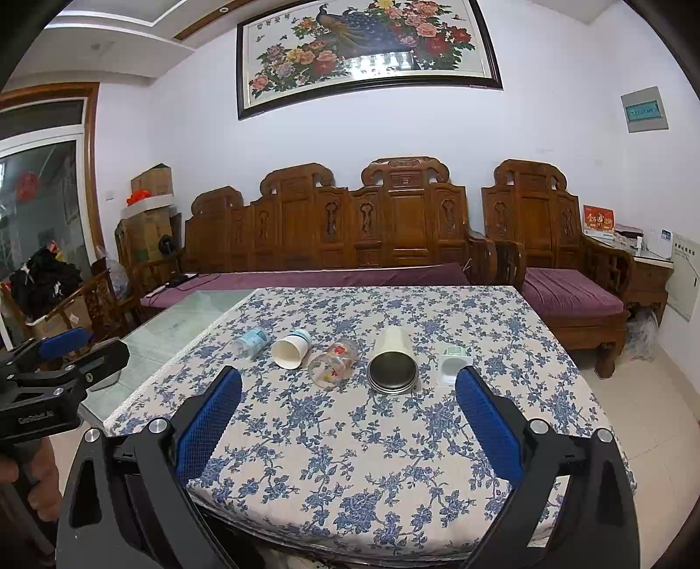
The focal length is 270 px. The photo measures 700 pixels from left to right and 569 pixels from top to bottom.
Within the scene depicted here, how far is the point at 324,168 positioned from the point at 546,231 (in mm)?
1437

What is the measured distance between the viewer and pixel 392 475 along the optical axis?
0.987ft

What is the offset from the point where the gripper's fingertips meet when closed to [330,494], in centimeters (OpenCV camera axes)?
(-2.5, 22.2, 14.9)

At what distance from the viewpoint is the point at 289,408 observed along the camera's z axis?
1.446 feet

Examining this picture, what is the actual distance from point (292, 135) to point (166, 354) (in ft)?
5.073

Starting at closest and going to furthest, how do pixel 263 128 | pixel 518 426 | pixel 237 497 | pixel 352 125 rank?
1. pixel 518 426
2. pixel 237 497
3. pixel 352 125
4. pixel 263 128

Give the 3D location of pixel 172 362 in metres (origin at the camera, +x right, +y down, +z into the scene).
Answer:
(-0.465, 0.179, 0.588)

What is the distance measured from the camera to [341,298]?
0.890 metres

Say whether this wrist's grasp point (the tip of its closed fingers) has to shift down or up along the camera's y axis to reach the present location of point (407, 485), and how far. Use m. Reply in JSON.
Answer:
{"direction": "down", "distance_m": 0.212}

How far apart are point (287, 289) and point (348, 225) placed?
2.402ft

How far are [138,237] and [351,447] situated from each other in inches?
86.34

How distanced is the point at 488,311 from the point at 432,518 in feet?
1.977

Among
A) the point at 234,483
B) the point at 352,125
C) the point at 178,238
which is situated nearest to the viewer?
the point at 234,483

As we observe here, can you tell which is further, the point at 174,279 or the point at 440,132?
the point at 174,279

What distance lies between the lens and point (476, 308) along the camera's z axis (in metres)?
0.727

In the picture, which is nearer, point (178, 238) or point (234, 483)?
point (234, 483)

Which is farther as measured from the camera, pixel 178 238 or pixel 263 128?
pixel 178 238

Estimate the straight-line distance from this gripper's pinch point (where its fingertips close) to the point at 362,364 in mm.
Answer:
437

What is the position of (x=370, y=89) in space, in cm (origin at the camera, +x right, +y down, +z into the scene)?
(13.8, -128.6, 132.8)

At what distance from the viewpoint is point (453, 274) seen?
4.332ft

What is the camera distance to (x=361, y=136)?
4.794ft

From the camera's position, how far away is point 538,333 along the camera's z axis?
0.553 m

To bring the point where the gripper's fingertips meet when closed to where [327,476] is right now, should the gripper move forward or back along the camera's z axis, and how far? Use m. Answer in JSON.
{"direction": "forward", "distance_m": 0.179}

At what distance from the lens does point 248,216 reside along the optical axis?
1.765 metres

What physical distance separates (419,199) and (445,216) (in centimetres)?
18.0

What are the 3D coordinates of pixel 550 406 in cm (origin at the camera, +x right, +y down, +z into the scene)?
(35.3, 19.5, 34.2)

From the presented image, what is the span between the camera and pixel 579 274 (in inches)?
44.46
